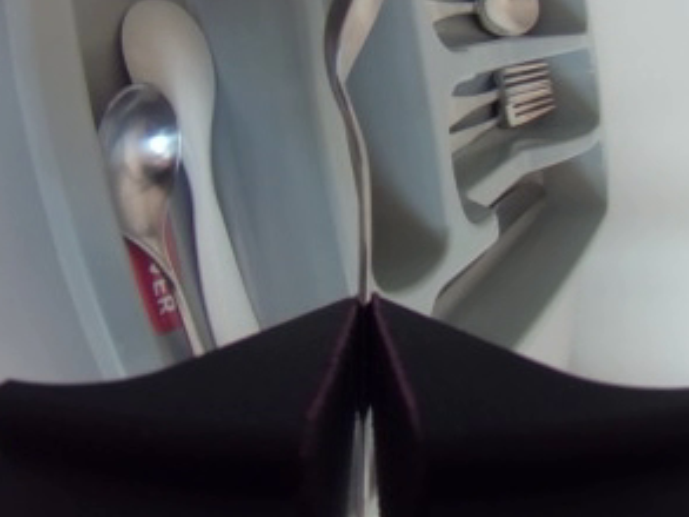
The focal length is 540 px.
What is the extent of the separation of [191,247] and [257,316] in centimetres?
3.2

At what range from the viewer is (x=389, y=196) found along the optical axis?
0.182 metres

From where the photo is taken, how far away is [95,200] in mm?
95

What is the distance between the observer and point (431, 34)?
162 mm

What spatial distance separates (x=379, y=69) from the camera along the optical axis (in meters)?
0.166

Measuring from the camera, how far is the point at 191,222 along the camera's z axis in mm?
142

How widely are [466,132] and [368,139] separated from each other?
11.3 centimetres

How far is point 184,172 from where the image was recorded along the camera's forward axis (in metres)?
0.137

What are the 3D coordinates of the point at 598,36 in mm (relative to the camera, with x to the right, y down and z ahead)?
(307, -259, 550)

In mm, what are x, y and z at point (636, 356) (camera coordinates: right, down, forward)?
(402, 151, 664)

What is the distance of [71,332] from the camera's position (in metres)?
0.123

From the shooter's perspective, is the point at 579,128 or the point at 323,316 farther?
the point at 579,128

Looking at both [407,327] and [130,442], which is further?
[407,327]

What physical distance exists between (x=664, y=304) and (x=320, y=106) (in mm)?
654

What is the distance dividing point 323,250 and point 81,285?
67 millimetres

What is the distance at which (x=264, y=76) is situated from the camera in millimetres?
131

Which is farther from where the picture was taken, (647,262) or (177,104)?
(647,262)
